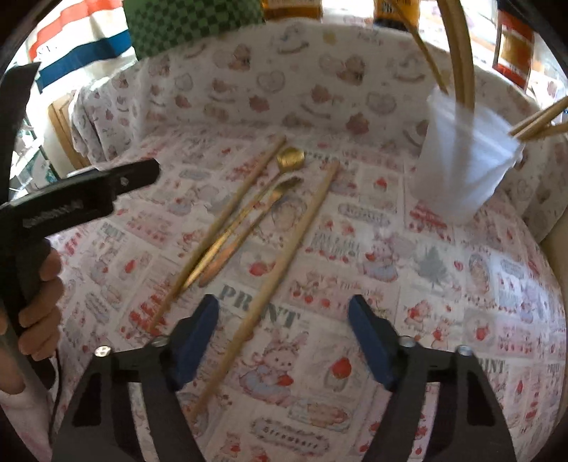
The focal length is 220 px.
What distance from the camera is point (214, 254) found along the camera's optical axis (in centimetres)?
15.2

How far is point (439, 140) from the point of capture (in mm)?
124

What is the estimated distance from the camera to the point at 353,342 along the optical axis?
11.2cm

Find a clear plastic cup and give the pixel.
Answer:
[461, 160]

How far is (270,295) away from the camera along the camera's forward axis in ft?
0.436

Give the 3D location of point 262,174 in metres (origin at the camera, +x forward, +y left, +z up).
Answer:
(0.203, 0.020, 0.063)

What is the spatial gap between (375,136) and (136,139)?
0.447 m

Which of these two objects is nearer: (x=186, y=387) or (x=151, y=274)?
(x=186, y=387)

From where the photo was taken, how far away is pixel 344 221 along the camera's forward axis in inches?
6.47

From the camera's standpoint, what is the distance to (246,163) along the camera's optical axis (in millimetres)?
216

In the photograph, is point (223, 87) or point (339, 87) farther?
point (223, 87)

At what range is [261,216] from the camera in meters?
0.170

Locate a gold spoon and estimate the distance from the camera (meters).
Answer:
(290, 159), 0.199 meters

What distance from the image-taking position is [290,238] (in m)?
0.156

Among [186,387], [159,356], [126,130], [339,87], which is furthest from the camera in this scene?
[126,130]

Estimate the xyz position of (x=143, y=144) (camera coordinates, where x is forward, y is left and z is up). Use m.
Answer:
(0.285, 0.236, 0.160)

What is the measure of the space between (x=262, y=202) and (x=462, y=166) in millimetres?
166

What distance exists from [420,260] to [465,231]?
73 mm

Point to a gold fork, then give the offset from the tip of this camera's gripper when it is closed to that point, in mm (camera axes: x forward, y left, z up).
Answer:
(248, 227), offset (36, 29, 46)

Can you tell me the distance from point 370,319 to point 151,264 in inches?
6.23
